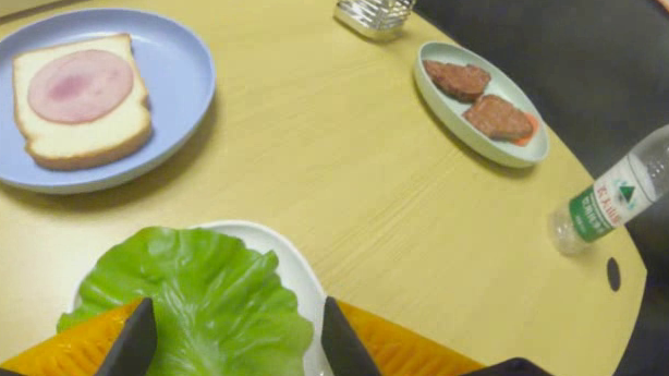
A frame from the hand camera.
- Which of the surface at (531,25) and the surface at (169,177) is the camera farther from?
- the surface at (531,25)
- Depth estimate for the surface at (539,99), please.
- 55.3cm
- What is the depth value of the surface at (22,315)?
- 13.4cm
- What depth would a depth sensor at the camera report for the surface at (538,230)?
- 33.4cm
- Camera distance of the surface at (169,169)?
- 22.8cm
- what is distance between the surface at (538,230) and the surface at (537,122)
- 16.6cm
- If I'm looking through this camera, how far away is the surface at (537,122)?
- 40.5cm
